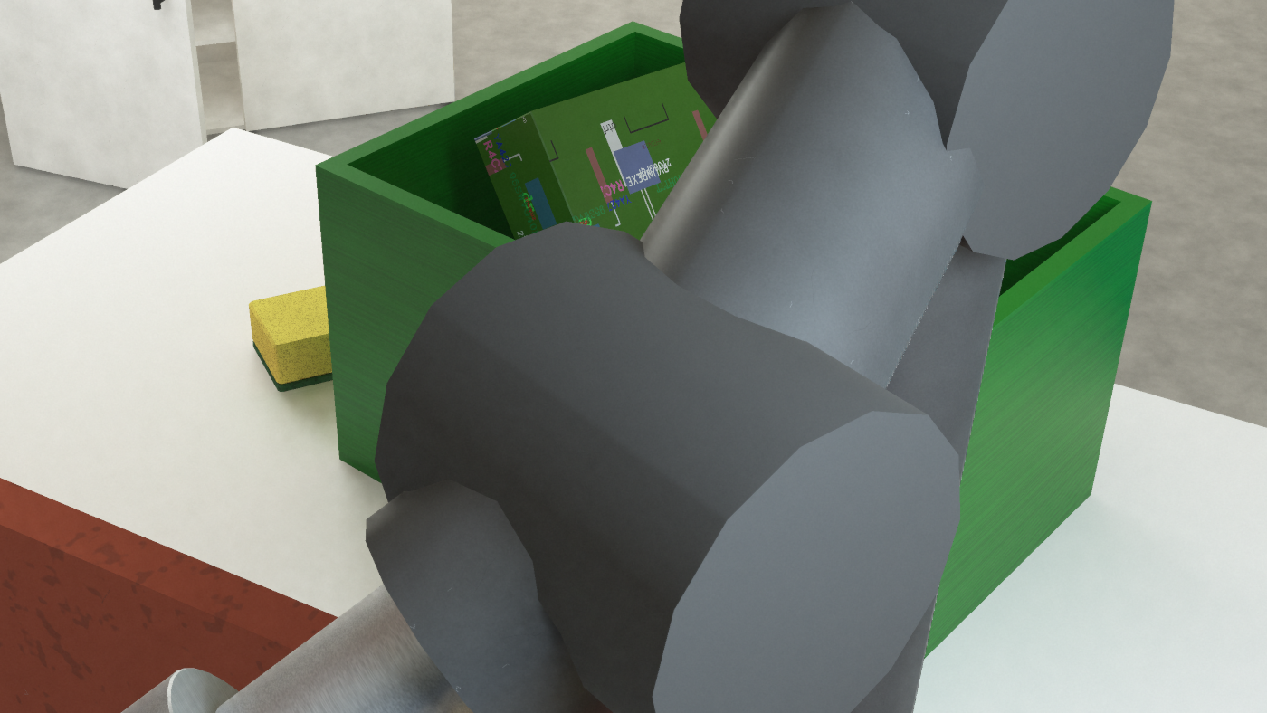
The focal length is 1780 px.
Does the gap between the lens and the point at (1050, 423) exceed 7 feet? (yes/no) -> No
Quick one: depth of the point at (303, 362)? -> 4.1 feet
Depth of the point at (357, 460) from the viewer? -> 3.9 feet
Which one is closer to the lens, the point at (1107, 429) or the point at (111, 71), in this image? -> The point at (1107, 429)
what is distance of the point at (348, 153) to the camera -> 3.6 feet
